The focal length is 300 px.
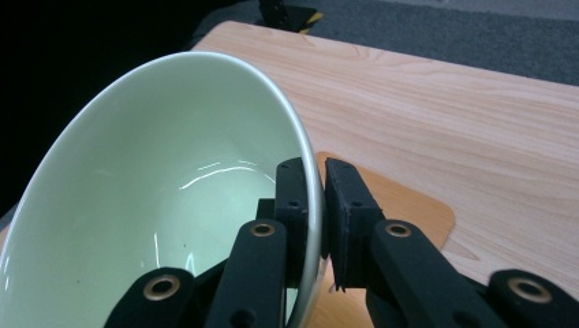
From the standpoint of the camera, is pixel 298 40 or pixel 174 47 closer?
pixel 298 40

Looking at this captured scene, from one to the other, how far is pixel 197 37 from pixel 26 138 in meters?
0.903

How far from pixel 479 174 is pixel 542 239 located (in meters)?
0.063

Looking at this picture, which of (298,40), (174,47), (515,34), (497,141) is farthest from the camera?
(174,47)

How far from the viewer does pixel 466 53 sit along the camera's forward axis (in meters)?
1.081

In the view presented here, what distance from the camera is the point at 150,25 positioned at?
1325 mm

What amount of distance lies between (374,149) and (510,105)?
5.07 inches

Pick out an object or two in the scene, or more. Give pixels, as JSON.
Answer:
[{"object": "pale green bowl", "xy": [157, 198]}]

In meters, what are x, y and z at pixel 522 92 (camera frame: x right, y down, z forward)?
(0.220, -0.067, 0.277)

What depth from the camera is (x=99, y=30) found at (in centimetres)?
115.0

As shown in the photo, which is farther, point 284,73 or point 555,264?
point 284,73

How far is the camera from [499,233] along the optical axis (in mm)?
220

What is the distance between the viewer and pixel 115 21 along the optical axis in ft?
3.905

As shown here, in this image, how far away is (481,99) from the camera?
0.937 feet

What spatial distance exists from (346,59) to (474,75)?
14.4 cm

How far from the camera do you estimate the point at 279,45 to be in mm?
433

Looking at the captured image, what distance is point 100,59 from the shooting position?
118.8 cm

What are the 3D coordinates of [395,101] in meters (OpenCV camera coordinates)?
(0.114, -0.066, 0.315)
